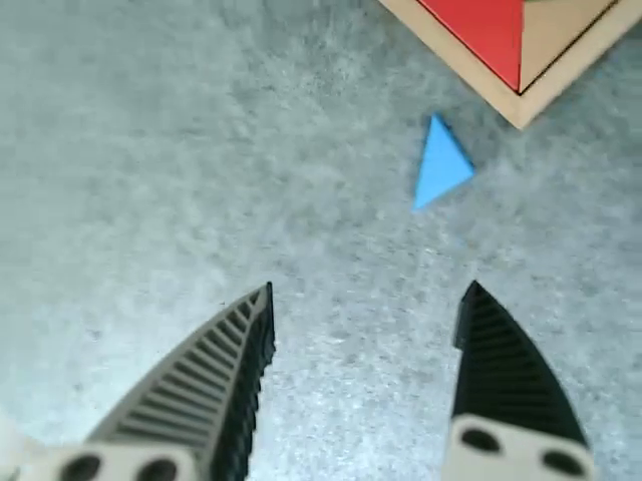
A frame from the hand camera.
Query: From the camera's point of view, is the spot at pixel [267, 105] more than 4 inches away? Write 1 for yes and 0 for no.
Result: 1
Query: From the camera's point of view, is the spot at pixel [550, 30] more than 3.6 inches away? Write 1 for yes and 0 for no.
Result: 1
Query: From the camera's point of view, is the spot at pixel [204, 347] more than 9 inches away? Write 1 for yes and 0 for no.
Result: 0
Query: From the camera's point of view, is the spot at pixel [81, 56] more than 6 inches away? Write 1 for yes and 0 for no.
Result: 1
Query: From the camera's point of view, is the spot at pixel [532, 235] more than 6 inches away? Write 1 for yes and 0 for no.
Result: 1
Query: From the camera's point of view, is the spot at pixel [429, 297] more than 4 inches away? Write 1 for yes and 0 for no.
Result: 1
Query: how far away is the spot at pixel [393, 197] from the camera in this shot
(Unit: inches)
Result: 9.3
